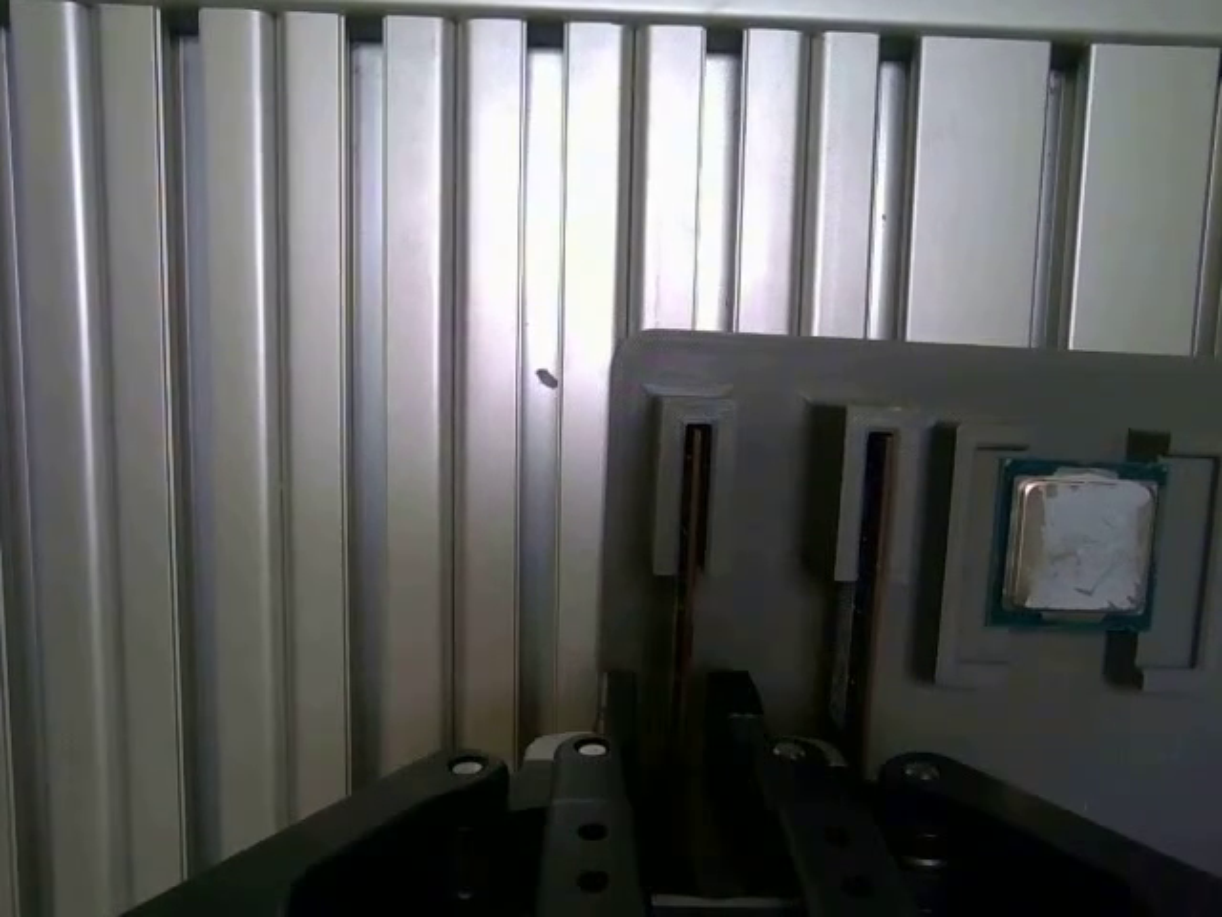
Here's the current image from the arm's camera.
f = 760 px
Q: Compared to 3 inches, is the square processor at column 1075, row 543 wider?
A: no
